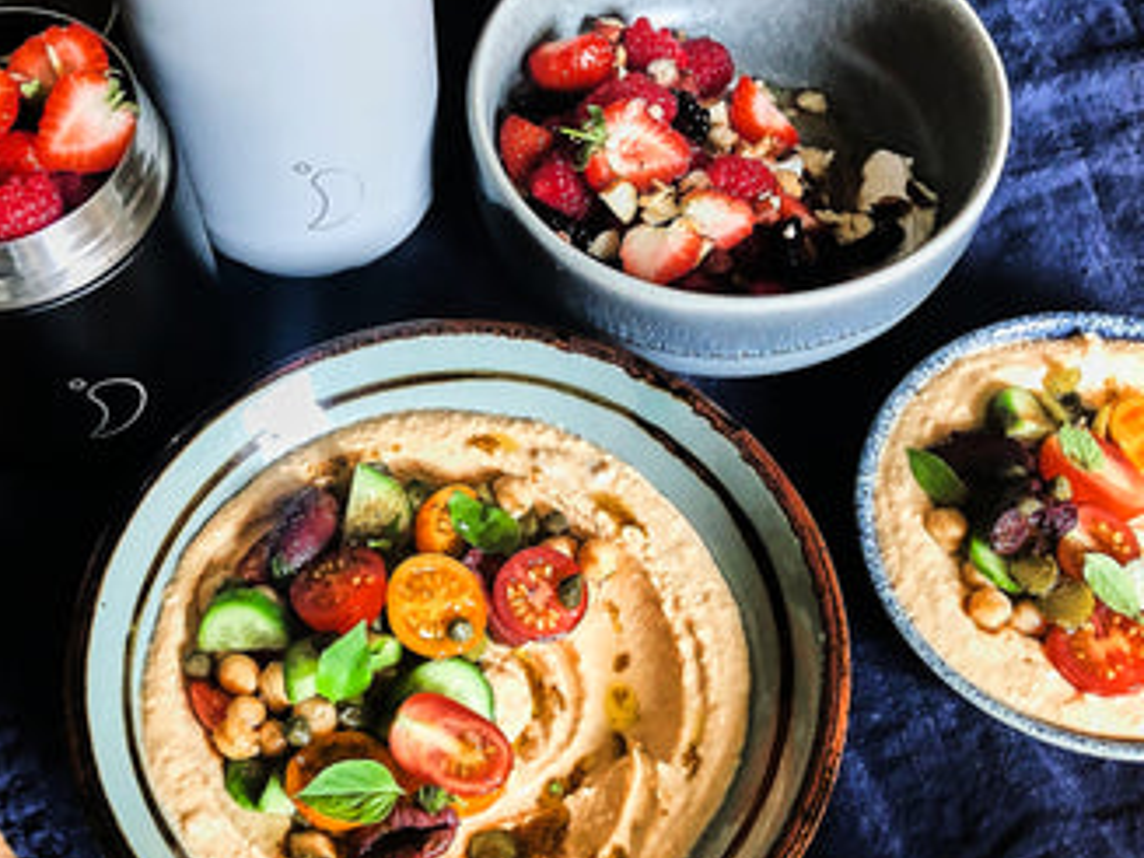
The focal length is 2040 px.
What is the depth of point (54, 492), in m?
0.68
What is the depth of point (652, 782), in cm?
60.6
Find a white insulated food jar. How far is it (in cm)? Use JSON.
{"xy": [278, 8], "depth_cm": 58.6}
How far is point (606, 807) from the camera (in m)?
0.61
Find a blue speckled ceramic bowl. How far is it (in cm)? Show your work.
Pixel: (617, 429)
Edge pixels: (85, 772), (834, 590)
Size in pixels = √((834 − 85)² + (772 − 590)²) = 771 px
Real size ≈ 22.8 cm
Distance = focal length × real size / size in pixels = 2040 × 22.8 / 771 = 60.3 cm
